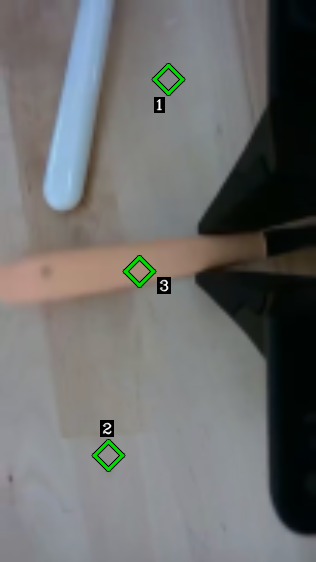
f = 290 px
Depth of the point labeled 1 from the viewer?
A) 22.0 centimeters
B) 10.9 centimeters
B
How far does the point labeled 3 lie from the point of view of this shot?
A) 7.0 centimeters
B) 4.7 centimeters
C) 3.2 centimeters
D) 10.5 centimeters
D
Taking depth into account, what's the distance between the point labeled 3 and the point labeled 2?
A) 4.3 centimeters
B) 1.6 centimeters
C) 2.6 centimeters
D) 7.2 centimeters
D
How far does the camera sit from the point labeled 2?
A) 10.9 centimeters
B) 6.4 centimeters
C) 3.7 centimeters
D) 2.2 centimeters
A
